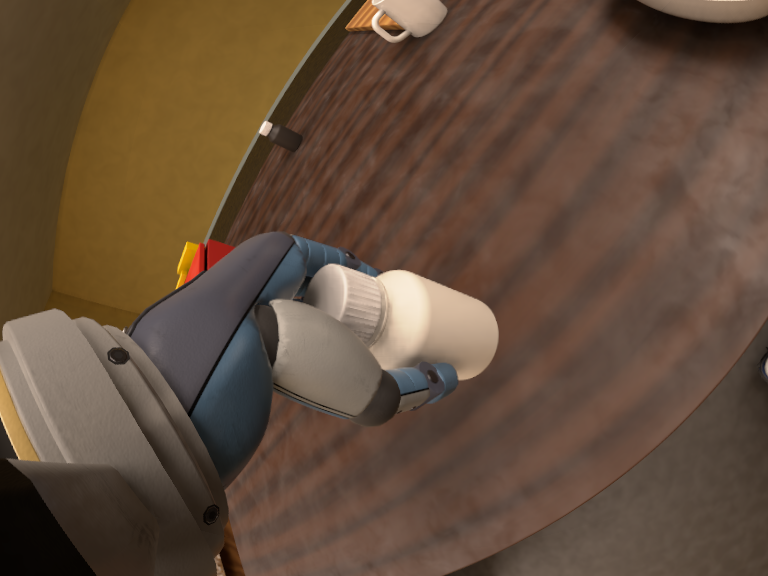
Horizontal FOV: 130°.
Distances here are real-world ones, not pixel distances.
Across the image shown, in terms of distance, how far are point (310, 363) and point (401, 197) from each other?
12.85 inches

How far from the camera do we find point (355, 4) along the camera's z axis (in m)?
3.713

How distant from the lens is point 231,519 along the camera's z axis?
53.8 cm

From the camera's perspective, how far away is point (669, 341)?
15.6cm

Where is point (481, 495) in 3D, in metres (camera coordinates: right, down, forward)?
(0.076, 0.161, 0.221)

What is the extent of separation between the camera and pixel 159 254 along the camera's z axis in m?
5.717

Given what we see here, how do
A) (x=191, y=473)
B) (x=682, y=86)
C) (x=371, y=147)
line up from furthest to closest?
(x=371, y=147) → (x=682, y=86) → (x=191, y=473)

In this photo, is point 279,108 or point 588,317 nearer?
point 588,317

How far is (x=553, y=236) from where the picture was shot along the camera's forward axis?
0.769 ft

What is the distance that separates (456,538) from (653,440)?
0.172 m

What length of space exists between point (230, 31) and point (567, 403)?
603.7 cm

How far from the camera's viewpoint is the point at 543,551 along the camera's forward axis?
81.6 cm

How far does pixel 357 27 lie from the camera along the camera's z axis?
631 millimetres

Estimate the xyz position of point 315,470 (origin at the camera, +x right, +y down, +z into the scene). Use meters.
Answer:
(-0.085, 0.228, 0.375)

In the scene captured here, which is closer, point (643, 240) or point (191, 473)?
point (191, 473)

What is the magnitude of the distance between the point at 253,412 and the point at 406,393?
52 millimetres

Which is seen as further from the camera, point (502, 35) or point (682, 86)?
point (502, 35)

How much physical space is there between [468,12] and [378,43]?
0.784 ft

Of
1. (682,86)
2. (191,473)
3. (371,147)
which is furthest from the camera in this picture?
(371,147)

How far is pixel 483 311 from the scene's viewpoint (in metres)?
0.156

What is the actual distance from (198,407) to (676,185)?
0.911 feet

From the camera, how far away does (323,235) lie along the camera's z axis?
490 mm

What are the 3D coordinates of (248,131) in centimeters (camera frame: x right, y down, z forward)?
(-234.1, -270.4, 510.2)
